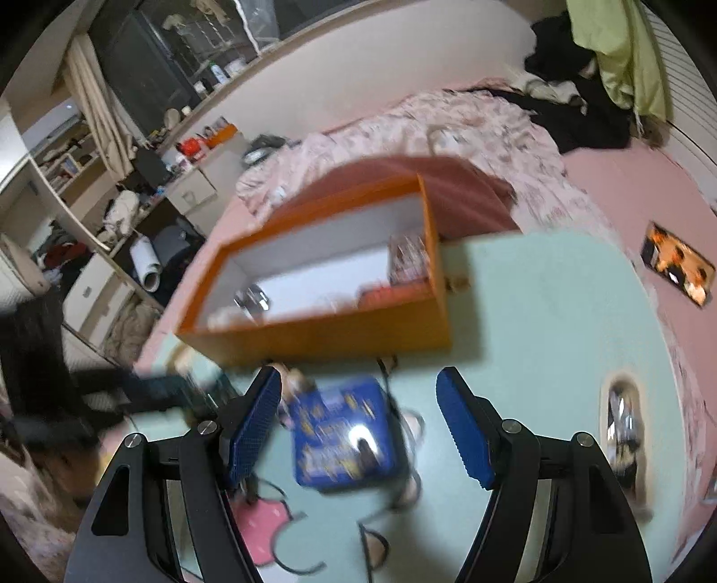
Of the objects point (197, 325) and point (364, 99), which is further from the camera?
point (364, 99)

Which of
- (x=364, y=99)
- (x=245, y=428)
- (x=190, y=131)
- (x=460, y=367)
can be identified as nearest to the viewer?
(x=245, y=428)

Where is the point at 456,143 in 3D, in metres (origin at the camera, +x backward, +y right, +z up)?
(-0.419, 0.182, 0.283)

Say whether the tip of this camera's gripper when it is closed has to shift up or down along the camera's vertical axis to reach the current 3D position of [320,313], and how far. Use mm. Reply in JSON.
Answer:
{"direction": "up", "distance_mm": 29}

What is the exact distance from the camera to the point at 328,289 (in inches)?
10.70

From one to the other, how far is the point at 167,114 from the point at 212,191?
90.1cm

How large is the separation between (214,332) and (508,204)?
1.310ft

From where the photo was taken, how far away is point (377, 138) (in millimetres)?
491

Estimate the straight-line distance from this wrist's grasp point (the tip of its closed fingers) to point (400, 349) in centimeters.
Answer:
6.5

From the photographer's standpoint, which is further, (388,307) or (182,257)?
(182,257)

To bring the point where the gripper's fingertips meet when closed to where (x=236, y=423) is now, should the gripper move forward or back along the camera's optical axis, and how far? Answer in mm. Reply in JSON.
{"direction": "back", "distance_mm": 55}

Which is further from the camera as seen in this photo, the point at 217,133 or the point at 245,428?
the point at 217,133

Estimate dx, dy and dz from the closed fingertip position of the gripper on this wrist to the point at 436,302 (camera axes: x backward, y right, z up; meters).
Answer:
(-0.009, 0.040, 0.036)

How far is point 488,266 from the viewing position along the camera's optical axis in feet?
0.698

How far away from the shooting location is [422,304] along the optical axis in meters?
0.141

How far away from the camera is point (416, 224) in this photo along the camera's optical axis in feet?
0.795

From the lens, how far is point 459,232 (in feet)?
0.804

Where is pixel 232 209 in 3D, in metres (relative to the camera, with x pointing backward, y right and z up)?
(-1.166, -0.585, 0.431)

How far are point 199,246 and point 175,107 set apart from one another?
3.338 feet

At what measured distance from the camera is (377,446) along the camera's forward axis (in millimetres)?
141

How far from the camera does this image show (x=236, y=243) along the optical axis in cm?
29.8

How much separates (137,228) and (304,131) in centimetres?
128.1

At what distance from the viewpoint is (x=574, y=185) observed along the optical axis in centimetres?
38.2

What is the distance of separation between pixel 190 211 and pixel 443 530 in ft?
5.441

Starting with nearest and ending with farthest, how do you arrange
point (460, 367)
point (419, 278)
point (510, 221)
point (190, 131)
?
point (460, 367) < point (419, 278) < point (510, 221) < point (190, 131)

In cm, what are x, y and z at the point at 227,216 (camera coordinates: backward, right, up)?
(-113.3, -59.4, 38.6)

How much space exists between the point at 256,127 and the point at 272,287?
1.382m
